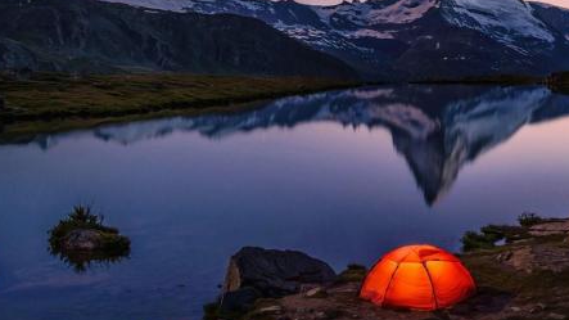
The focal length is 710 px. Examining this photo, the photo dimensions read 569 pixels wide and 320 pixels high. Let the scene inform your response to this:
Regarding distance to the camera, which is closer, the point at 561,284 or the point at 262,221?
the point at 561,284

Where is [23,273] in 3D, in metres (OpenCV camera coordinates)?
(-12.51, 5.41, 39.22)

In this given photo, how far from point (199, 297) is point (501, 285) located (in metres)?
13.4

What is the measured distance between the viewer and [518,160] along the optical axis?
245 feet

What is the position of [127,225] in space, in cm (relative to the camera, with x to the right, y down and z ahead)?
(-969, 405, 4921)

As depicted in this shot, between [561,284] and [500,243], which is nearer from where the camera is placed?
[561,284]

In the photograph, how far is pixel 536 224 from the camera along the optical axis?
1694 inches

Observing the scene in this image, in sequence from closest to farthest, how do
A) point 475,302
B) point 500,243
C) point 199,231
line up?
1. point 475,302
2. point 500,243
3. point 199,231

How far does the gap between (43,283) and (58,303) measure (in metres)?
3.73

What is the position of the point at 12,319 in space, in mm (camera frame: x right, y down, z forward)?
(-10697, 6301, 32434)

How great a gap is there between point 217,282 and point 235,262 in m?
3.05

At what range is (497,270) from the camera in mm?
31436

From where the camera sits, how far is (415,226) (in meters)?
45.9

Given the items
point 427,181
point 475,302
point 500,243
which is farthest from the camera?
point 427,181

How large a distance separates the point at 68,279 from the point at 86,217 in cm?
1001

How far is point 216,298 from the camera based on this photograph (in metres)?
33.1

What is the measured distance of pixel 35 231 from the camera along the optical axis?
4807cm

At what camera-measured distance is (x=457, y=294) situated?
27385mm

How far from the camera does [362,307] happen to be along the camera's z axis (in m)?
28.3

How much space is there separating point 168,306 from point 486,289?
13.5m

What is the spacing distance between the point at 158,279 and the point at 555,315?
19.6 meters

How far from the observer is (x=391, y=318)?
88.1 feet

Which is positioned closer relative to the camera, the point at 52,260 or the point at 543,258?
the point at 543,258
